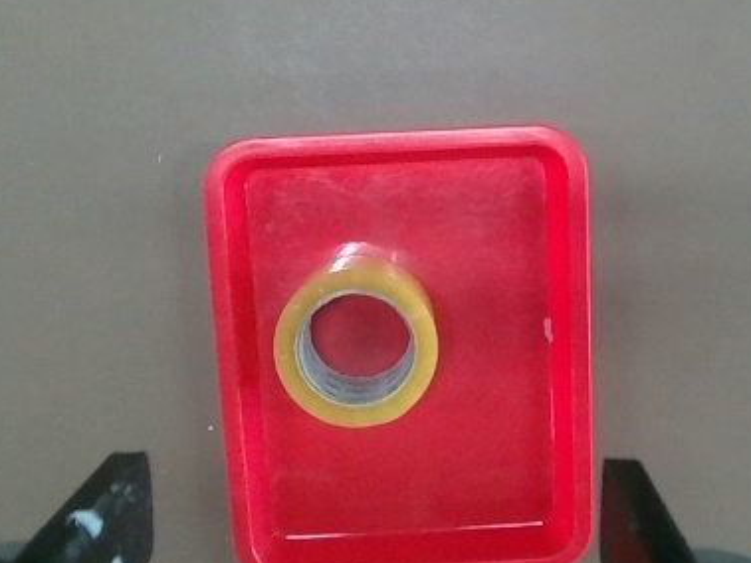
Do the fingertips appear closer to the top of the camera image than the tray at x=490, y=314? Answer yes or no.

No

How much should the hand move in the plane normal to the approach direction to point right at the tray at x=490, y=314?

5.6cm right, 7.5cm down

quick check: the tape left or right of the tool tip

Left

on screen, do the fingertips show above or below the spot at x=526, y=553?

Above

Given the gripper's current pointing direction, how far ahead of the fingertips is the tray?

40.3cm

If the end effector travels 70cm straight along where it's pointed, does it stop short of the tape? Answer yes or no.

No

